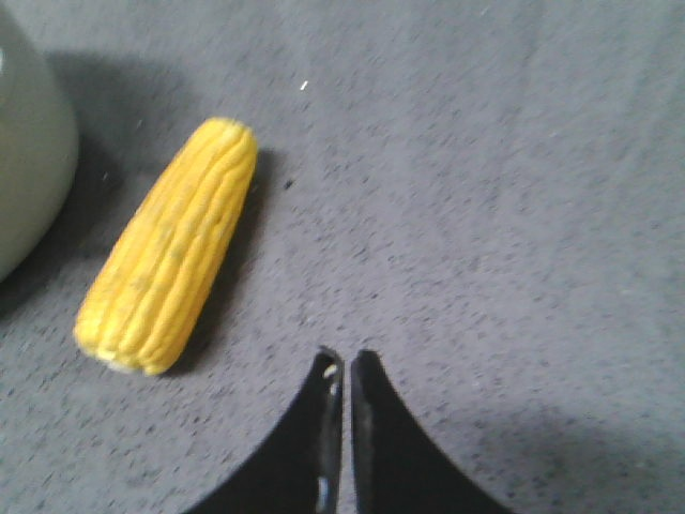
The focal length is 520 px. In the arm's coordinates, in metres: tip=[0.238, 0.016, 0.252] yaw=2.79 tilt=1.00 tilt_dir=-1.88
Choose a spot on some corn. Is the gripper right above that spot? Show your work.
Corn: at (141, 307)
Where the gripper would land: (373, 509)
Offset right in the picture ≈ -0.098 m
Offset up in the picture ≈ 0.078 m
Picture right, in the arm's axes = (cos(yaw), sin(yaw)) = (cos(2.79), sin(2.79)) = (-0.939, 0.344)
Picture up, in the arm's axes = (-sin(yaw), cos(yaw)) = (-0.344, -0.939)
Move = offset right × picture right + offset up × picture up = -0.098 × (-0.939, 0.344) + 0.078 × (-0.344, -0.939) = (0.065, -0.107) m
Goal = tip + move = (0.238, 0.016) + (0.065, -0.107) = (0.303, -0.091) m
Length of the move = √(0.065² + (-0.107)²) = 0.125 m
Lined up (within 0.02 m)? 0.125 ≥ 0.02, so no
